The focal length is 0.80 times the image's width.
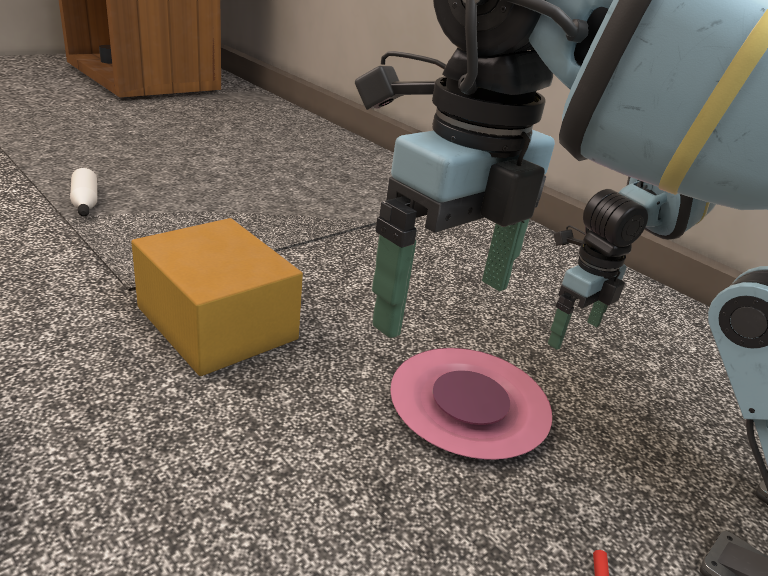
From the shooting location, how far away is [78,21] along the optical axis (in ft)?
8.799

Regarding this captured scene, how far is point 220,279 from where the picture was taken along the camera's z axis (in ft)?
3.670

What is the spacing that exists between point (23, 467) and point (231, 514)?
0.319m

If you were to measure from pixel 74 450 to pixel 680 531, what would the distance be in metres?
0.945

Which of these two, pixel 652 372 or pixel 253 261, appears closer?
pixel 253 261

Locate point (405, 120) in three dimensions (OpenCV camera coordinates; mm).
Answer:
(80, -622, 2298)

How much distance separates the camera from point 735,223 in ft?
5.054

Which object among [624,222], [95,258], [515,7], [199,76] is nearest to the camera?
[515,7]

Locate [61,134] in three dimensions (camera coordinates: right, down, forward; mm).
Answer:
(-1063, -506, 2039)

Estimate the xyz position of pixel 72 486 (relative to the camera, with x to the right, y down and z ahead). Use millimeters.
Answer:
(-450, 287, 894)

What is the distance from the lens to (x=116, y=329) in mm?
1215

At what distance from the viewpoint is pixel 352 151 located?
7.377 feet

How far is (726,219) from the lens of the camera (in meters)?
1.554

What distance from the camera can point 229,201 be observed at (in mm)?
1759

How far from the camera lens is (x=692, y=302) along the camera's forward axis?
1602 mm

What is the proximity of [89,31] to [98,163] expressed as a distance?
4.000ft

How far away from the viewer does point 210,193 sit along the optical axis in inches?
70.46

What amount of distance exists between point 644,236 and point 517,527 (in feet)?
3.388

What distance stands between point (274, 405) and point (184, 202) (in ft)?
2.793

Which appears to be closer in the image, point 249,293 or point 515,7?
point 515,7

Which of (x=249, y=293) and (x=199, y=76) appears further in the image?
(x=199, y=76)

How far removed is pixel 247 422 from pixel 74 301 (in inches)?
20.06

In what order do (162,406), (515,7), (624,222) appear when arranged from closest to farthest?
(515,7) → (624,222) → (162,406)
